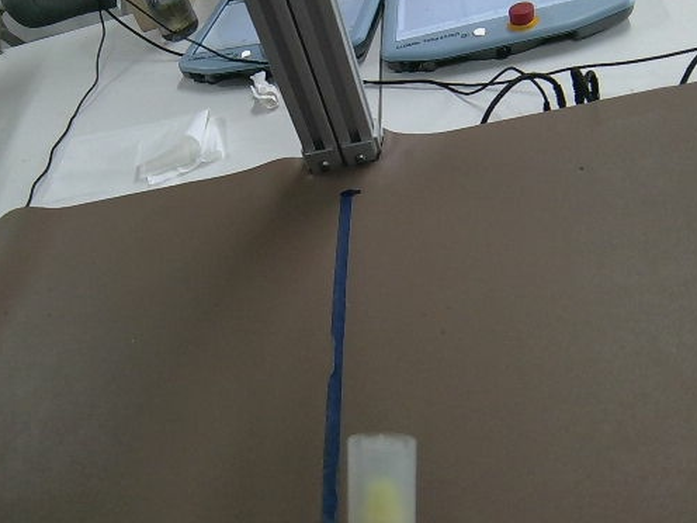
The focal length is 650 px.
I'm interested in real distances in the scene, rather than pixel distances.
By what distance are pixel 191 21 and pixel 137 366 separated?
77.0cm

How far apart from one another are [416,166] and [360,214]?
6.7cm

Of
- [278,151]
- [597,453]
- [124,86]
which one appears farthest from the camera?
[124,86]

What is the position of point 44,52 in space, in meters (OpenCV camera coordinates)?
(-0.579, -0.397, 1.223)

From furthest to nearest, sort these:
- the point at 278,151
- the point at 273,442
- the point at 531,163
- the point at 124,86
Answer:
the point at 124,86
the point at 278,151
the point at 531,163
the point at 273,442

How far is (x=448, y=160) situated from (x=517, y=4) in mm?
338

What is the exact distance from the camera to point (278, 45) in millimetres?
486

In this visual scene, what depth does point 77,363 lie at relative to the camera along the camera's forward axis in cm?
51.0

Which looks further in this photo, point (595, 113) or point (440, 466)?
point (595, 113)

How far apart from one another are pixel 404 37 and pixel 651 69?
29.7cm

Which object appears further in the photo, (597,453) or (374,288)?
(374,288)

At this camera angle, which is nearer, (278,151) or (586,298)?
(586,298)

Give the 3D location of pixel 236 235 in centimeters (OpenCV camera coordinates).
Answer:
(-9.7, -2.2, 56.0)

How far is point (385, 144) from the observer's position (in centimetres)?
57.1

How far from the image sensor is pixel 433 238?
0.495 meters

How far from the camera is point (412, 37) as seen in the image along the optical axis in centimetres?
83.6

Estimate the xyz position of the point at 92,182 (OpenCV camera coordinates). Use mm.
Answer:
(-349, -108, 876)

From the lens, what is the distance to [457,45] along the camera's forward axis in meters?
0.794

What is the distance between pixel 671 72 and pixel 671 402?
46.6cm

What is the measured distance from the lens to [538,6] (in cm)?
80.1

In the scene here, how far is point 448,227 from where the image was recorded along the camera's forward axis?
0.499 meters

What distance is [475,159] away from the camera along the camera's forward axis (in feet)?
1.772

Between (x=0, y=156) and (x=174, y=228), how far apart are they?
0.576 meters
